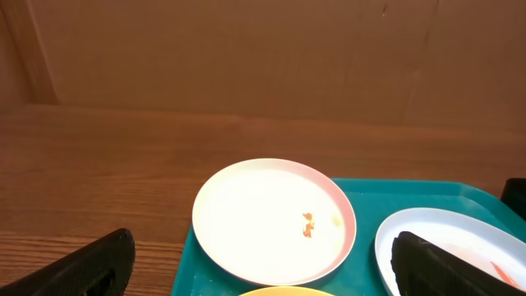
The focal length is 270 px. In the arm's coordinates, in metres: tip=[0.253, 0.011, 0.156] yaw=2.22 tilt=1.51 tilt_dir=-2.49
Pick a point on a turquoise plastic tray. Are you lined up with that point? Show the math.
Turquoise plastic tray: at (379, 197)
Going straight down, the gripper lands: below the image
Offset right in the image ≈ 0.177 m
Offset up in the image ≈ 0.233 m
Image right, in the arm's axes = (cos(yaw), sin(yaw)) = (cos(2.22), sin(2.22)) = (-0.605, 0.797)
Image up, in the arm's axes = (-sin(yaw), cos(yaw)) = (-0.797, -0.605)
Move = offset right × image right + offset up × image up = 0.177 × (-0.605, 0.797) + 0.233 × (-0.797, -0.605) = (-0.293, 0.000) m
New position = tip + move = (0.253, 0.011) + (-0.293, 0.000) = (-0.040, 0.011) m
Length of the move = √((-0.293)² + 0.000²) = 0.293 m
Lined up (within 0.02 m)? 0.293 ≥ 0.02, so no
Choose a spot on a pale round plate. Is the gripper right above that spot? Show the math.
Pale round plate: at (269, 198)
Going straight down, the gripper lands: below the image
Offset right in the image ≈ 0.017 m
Offset up in the image ≈ 0.208 m
Image right, in the arm's axes = (cos(yaw), sin(yaw)) = (cos(2.22), sin(2.22)) = (-0.605, 0.797)
Image up, in the arm's axes = (-sin(yaw), cos(yaw)) = (-0.797, -0.605)
Move = offset right × image right + offset up × image up = 0.017 × (-0.605, 0.797) + 0.208 × (-0.797, -0.605) = (-0.176, -0.112) m
New position = tip + move = (0.253, 0.011) + (-0.176, -0.112) = (0.077, -0.101) m
Length of the move = √((-0.176)² + (-0.112)²) = 0.209 m
Lined up (within 0.02 m)? 0.209 ≥ 0.02, so no
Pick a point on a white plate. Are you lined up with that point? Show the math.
White plate: at (461, 234)
Going straight down, the gripper lands: below the image
Offset right in the image ≈ 0.251 m
Offset up in the image ≈ 0.162 m
Image right, in the arm's axes = (cos(yaw), sin(yaw)) = (cos(2.22), sin(2.22)) = (-0.605, 0.797)
Image up, in the arm's axes = (-sin(yaw), cos(yaw)) = (-0.797, -0.605)
Move = offset right × image right + offset up × image up = 0.251 × (-0.605, 0.797) + 0.162 × (-0.797, -0.605) = (-0.281, 0.102) m
New position = tip + move = (0.253, 0.011) + (-0.281, 0.102) = (-0.028, 0.113) m
Length of the move = √((-0.281)² + 0.102²) = 0.299 m
Lined up (within 0.02 m)? 0.299 ≥ 0.02, so no
